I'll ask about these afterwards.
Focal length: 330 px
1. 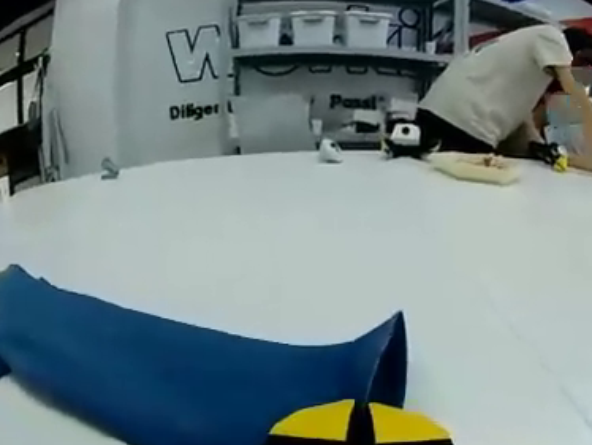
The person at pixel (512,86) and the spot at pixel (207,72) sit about eighty-seven inches from each other.
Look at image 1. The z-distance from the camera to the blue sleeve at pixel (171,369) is seven inches.
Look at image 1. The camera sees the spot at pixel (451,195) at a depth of twenty inches.
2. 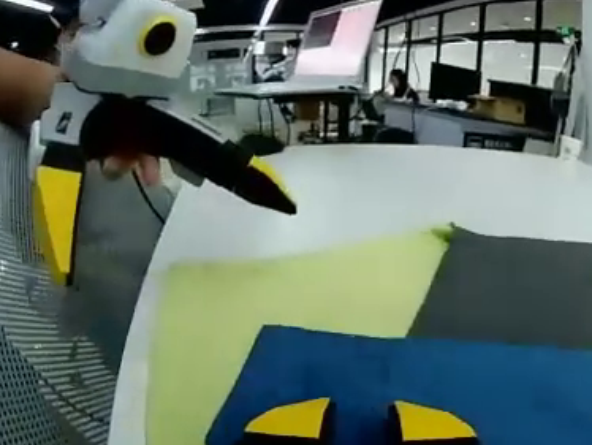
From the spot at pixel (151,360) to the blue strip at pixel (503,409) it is seven inches.
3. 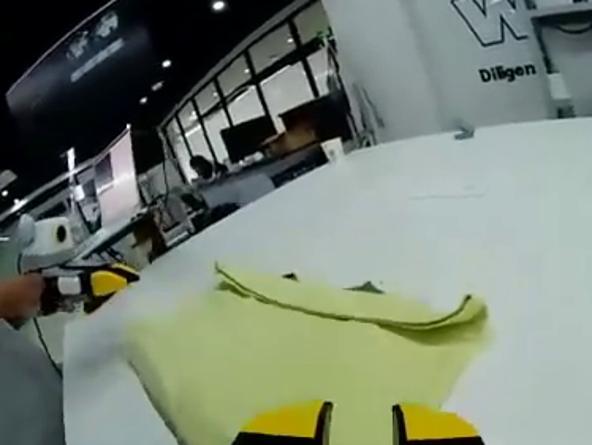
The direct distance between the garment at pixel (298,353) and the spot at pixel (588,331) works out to eight inches.
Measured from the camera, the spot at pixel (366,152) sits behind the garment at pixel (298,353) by thirty-seven inches.
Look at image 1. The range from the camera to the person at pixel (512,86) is thirty-six inches.
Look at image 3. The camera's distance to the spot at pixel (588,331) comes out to six inches.
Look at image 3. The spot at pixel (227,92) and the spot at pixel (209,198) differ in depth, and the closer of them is the spot at pixel (209,198).
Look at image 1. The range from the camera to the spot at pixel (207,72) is ninety-six inches.
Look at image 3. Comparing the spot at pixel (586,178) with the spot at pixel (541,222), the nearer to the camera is the spot at pixel (541,222).
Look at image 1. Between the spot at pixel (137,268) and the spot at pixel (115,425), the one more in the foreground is the spot at pixel (115,425).
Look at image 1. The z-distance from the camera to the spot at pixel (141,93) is ninety-six inches.
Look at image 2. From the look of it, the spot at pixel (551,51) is ninety-nine inches from the camera.
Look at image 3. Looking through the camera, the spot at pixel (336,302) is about eleven inches away.
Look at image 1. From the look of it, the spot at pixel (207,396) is six inches from the camera.
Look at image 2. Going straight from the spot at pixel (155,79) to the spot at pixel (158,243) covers six inches.
